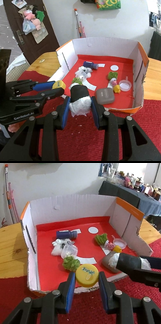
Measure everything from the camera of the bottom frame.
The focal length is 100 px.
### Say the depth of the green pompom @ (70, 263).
about 18.7 cm

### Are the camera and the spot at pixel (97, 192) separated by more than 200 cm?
no

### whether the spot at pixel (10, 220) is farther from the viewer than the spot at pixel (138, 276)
yes

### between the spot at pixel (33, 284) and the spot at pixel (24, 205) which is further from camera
the spot at pixel (24, 205)

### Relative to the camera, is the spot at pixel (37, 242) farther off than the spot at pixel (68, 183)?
no

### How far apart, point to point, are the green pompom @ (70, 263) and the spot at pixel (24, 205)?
about 118.4 cm

